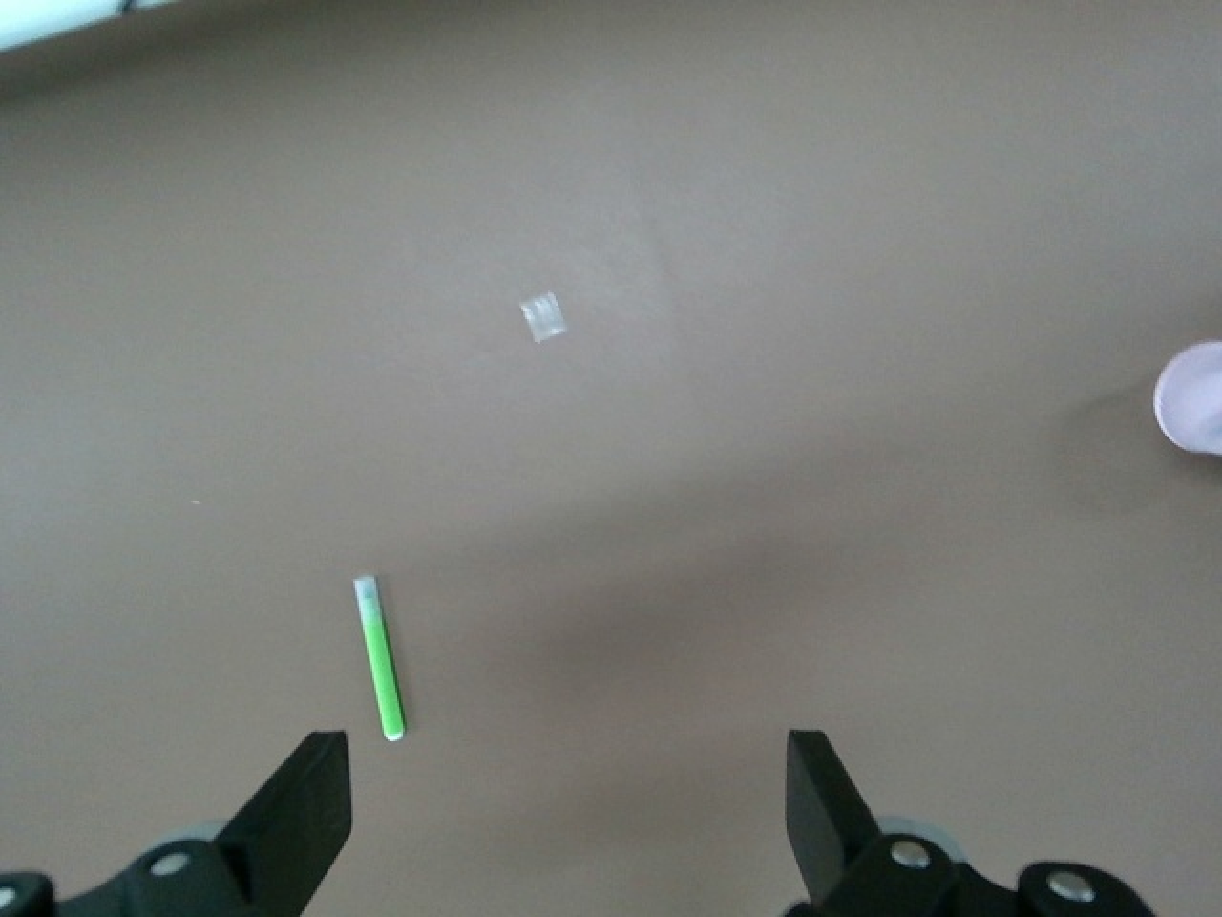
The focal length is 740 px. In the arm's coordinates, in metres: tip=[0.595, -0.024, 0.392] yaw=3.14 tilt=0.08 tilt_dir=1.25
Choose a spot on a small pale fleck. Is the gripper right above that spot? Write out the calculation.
Small pale fleck: pixel (541, 310)
Where the gripper would land: (616, 463)
Offset right in the picture ≈ -0.053 m
Offset up in the picture ≈ 0.114 m
Picture right, in the arm's axes = (cos(yaw), sin(yaw)) = (cos(3.14), sin(3.14)) = (-1.000, 0.002)
Picture up, in the arm's axes = (-sin(yaw), cos(yaw)) = (-0.002, -1.000)
Move = offset right × picture right + offset up × picture up = -0.053 × (-1.000, 0.002) + 0.114 × (-0.002, -1.000) = (0.053, -0.114) m
New position = tip + move = (0.595, -0.024) + (0.053, -0.114) = (0.648, -0.138) m
Length of the move = √(0.053² + (-0.114)²) = 0.126 m
Lined up (within 0.02 m)? 0.126 ≥ 0.02, so no
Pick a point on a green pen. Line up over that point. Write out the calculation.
Green pen: pixel (367, 583)
Where the gripper would land: (616, 463)
Offset right in the picture ≈ -0.194 m
Offset up in the picture ≈ -0.089 m
Picture right, in the arm's axes = (cos(yaw), sin(yaw)) = (cos(3.14), sin(3.14)) = (-1.000, 0.002)
Picture up, in the arm's axes = (-sin(yaw), cos(yaw)) = (-0.002, -1.000)
Move = offset right × picture right + offset up × picture up = -0.194 × (-1.000, 0.002) + (-0.089) × (-0.002, -1.000) = (0.194, 0.089) m
New position = tip + move = (0.595, -0.024) + (0.194, 0.089) = (0.789, 0.065) m
Length of the move = √(0.194² + 0.089²) = 0.213 m
Lined up before moving (within 0.02 m)? 0.213 ≥ 0.02, so no
